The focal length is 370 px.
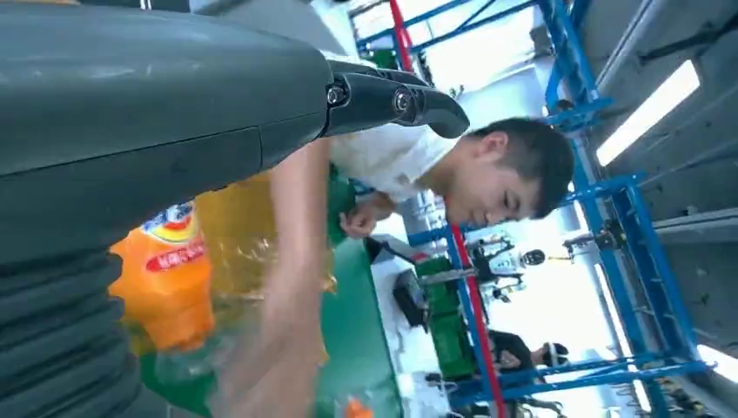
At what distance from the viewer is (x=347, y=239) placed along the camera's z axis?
875 mm
